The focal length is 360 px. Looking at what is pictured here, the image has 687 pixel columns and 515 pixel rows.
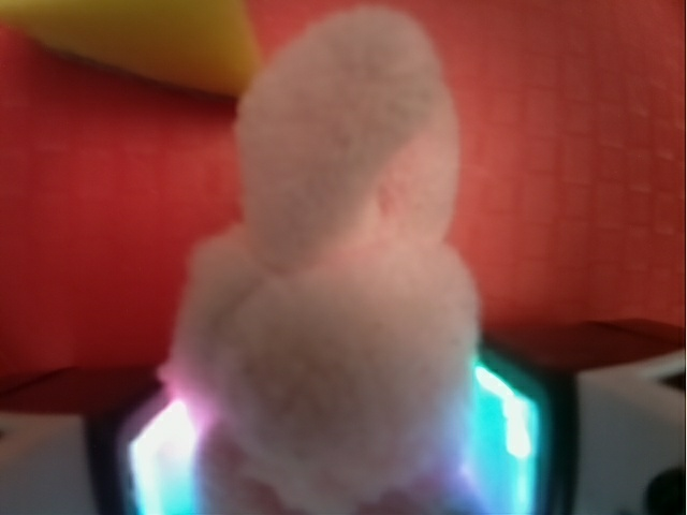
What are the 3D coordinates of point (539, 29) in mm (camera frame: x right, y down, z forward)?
(46, -50, 71)

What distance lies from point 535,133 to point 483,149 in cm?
1.3

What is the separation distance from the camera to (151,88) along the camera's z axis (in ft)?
0.217

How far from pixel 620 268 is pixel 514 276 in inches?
1.09

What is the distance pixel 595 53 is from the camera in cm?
7.2

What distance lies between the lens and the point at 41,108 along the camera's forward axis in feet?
0.212

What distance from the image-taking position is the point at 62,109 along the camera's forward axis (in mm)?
65

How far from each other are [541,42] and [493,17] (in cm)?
1.2

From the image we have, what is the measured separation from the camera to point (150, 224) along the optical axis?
0.068m

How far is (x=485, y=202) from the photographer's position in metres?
0.073

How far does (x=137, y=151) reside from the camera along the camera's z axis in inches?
2.64

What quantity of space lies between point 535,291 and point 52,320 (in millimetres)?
101

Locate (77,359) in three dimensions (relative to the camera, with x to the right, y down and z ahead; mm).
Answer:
(-51, 20, 69)

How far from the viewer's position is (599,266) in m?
0.076

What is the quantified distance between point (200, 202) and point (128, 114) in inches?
0.87

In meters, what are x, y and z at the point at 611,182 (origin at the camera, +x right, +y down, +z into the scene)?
(0.064, -0.018, 0.075)

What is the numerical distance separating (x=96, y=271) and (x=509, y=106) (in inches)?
3.58

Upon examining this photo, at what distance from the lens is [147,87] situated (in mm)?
66
